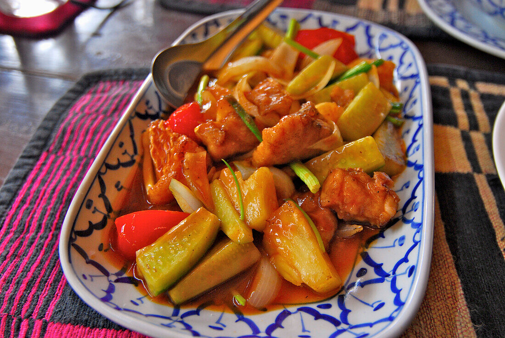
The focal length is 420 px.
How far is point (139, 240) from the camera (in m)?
0.20
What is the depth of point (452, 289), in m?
0.20
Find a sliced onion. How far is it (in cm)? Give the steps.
Pixel: (248, 68)
Edge pixels: (220, 72), (279, 67)
Span in the image = sqrt((279 - 220)^2 + (72 - 67)^2) = 59 px
Physical span: about 4.1 cm
Depth = focal length * physical span / span in the image = 420 * 4.1 / 59 = 29.2 cm
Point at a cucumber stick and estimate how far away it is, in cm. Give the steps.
Pixel: (216, 269)
Edge pixels: (170, 297), (254, 245)
Span in the image = sqrt((254 - 170)^2 + (297 - 245)^2) = 99 px
Physical span: about 4.5 cm
Depth = focal length * physical span / span in the image = 420 * 4.5 / 99 = 19.1 cm
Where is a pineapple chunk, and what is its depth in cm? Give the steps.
Pixel: (298, 251)
Edge pixels: (273, 213), (327, 292)
Span in the image = sqrt((327 - 273)^2 + (292 - 213)^2) = 96 px
Physical span: about 4.5 cm
Depth = focal length * physical span / span in the image = 420 * 4.5 / 96 = 19.7 cm
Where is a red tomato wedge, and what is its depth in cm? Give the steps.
Pixel: (144, 229)
Edge pixels: (115, 243), (188, 213)
Span in the image = sqrt((188 - 115)^2 + (243 - 213)^2) = 79 px
Physical span: about 3.8 cm
Depth = focal length * physical span / span in the image = 420 * 3.8 / 79 = 20.2 cm
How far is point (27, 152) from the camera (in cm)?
26.1
